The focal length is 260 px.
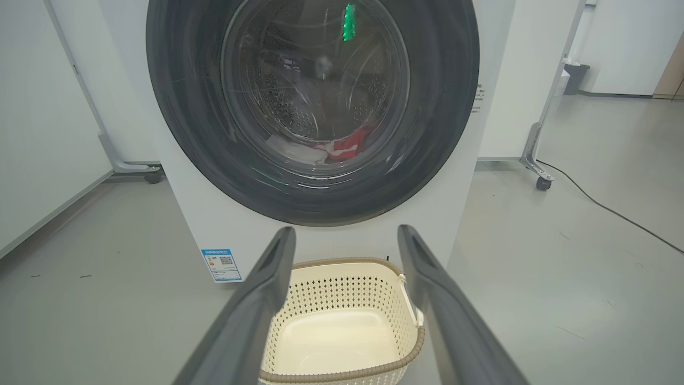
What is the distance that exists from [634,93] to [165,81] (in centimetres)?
383.4

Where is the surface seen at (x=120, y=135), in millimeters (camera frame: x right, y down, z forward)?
(-914, -289, 1027)

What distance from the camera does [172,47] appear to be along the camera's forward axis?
321 mm

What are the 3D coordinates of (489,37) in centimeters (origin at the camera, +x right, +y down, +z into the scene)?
(20.5, -23.8, 36.1)

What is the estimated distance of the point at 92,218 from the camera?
89.1cm

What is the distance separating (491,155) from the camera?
1109mm

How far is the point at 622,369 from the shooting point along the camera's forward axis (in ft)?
1.53

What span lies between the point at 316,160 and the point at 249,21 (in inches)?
9.49

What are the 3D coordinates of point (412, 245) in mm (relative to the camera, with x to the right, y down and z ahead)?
(23, 13, 88)

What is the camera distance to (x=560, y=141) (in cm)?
145.0

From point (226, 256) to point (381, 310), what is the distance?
36.1 cm

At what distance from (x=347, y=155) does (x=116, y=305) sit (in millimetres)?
658

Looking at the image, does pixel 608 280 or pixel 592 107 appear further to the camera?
pixel 592 107

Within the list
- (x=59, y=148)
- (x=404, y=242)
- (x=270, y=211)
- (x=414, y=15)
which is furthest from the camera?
(x=59, y=148)

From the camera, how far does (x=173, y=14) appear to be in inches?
11.84

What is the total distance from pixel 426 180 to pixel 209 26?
386 mm

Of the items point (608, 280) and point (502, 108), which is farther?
point (502, 108)

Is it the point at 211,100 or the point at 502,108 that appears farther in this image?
the point at 502,108

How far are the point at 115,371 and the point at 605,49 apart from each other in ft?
12.37

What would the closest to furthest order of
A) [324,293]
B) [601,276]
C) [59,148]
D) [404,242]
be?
[404,242] → [324,293] → [601,276] → [59,148]

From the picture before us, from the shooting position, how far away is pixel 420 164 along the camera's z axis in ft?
1.38

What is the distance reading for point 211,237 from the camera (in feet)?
1.79

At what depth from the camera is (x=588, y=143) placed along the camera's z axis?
57.01 inches
